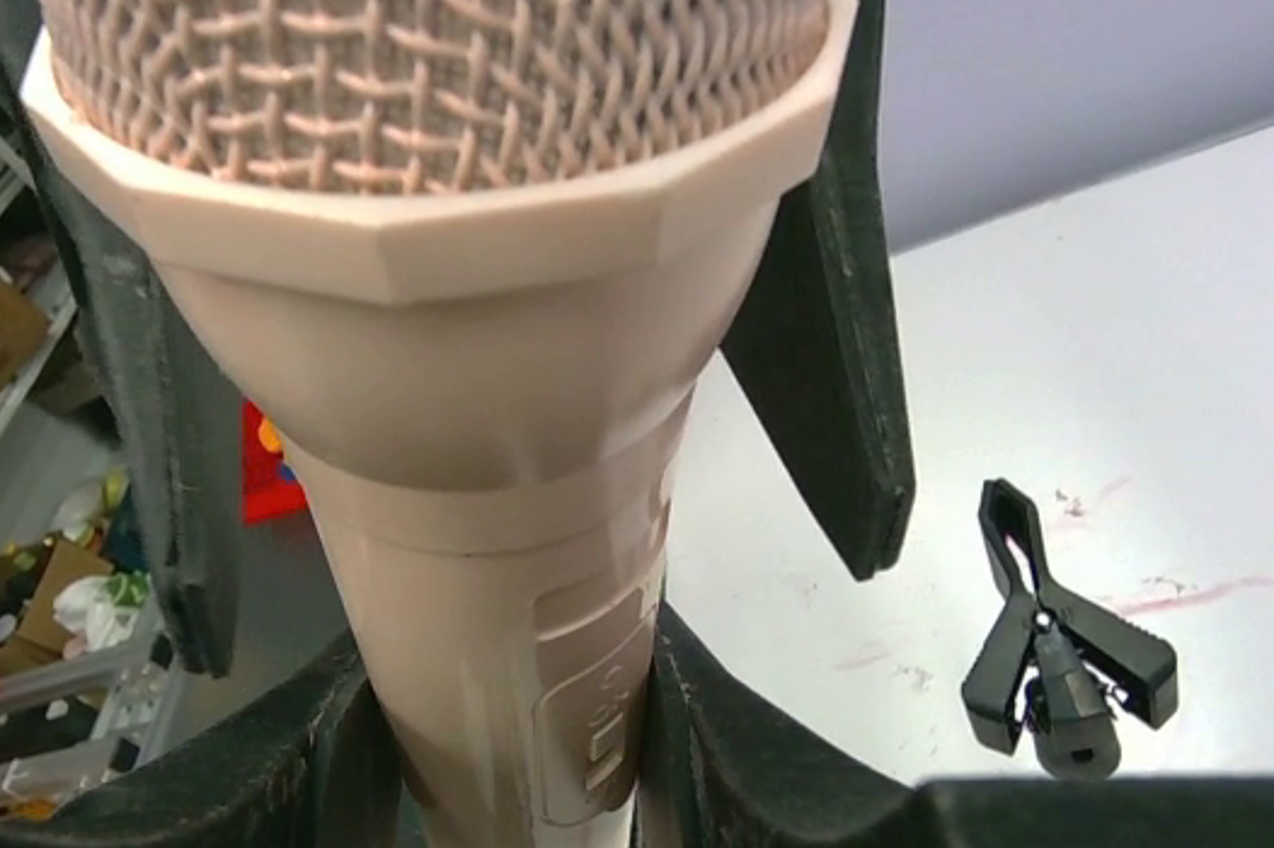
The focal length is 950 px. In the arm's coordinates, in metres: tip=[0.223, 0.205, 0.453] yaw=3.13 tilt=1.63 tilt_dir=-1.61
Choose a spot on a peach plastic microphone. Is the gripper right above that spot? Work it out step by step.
Peach plastic microphone: at (446, 158)
Going straight down, the gripper lands: below the image
Error right in the image ≈ 0.041 m
Error up in the image ≈ -0.037 m (measured parallel to the ground, though from here the point appears above the landing spot)
Image right, in the arm's axes = (cos(yaw), sin(yaw)) = (cos(3.13), sin(3.13)) = (-1.000, 0.012)
Image up, in the arm's axes = (-sin(yaw), cos(yaw)) = (-0.012, -1.000)
Move = error right × image right + error up × image up = 0.041 × (-1.000, 0.012) + (-0.037) × (-0.012, -1.000) = (-0.041, 0.037) m
Goal = tip + move = (0.223, 0.205) + (-0.041, 0.037) = (0.182, 0.242) m
Length of the move = √((-0.041)² + 0.037²) = 0.055 m
Lined up (within 0.02 m)? 0.055 ≥ 0.02, so no
